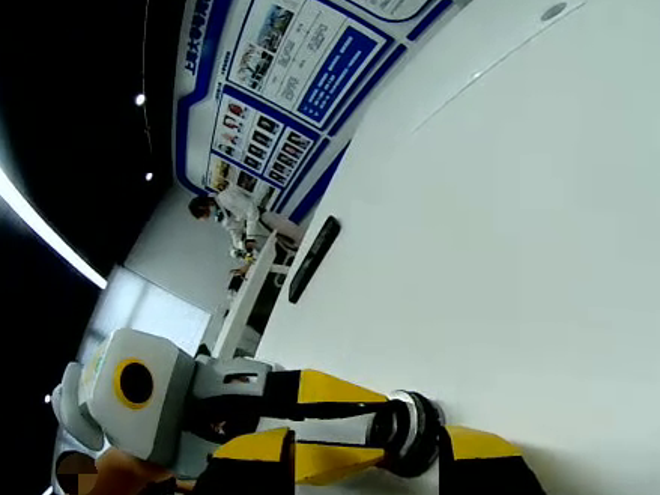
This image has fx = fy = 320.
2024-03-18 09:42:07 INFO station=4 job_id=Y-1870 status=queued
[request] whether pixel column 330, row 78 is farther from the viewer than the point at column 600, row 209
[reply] yes
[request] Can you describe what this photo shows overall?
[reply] The view is tilted, with a mechanical gripper reaching over a smooth white surface and a round black and silver object by its fingers. In the background, a person in light clothing is near a table. Behind them is a wall covered in display panels with pictures and text, under a dark ceiling with lights.
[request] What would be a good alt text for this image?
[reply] A tilted view of a robot gripper over a white surface, with a person and a wall of display panels in the background.
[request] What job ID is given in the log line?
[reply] Y-1870
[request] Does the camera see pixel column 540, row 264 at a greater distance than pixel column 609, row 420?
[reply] yes
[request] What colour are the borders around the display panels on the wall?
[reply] The borders around the display panels are blue.
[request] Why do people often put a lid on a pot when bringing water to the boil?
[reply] A lid traps heat and steam, so the water boils sooner and less energy is wasted.
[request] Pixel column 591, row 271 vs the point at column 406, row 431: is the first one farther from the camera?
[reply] no
